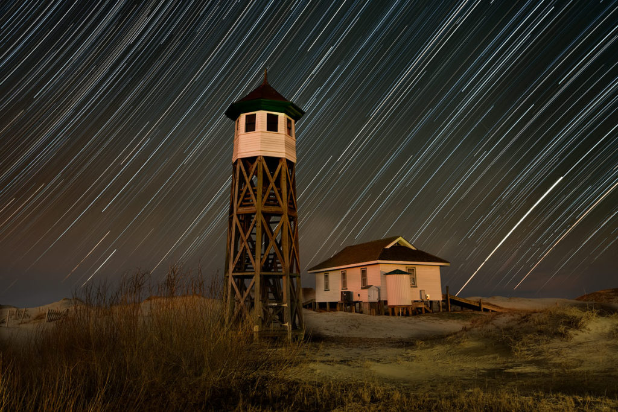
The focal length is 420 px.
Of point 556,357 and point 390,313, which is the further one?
point 390,313

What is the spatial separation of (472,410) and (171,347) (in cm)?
496

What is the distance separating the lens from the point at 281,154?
757 inches

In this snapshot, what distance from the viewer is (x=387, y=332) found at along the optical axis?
20766 millimetres

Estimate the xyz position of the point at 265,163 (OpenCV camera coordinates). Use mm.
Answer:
(-1981, -1940, 19047)

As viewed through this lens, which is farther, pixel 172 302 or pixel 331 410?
pixel 172 302

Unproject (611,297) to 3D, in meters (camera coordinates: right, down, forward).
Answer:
(24.08, 7.26, 33.53)

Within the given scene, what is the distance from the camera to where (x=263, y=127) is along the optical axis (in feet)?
64.1

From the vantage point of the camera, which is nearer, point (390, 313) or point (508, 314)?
point (508, 314)

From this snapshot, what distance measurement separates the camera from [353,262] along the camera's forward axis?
107 ft

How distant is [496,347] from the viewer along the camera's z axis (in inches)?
478

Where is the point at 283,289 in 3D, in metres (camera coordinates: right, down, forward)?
(-1.06, 3.55, 17.80)

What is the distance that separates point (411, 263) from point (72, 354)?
26129 mm

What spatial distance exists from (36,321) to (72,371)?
14519 mm

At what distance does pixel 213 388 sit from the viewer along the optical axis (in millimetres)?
7062

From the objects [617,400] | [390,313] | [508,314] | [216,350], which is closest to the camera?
[617,400]

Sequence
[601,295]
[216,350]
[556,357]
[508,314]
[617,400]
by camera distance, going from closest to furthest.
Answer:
[617,400], [216,350], [556,357], [508,314], [601,295]

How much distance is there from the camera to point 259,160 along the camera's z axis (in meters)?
19.0

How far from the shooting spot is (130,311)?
753 cm

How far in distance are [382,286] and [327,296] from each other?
7.30 m

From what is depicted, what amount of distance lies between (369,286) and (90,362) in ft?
83.3

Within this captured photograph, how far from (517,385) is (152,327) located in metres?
6.85

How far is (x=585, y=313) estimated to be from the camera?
1259 centimetres
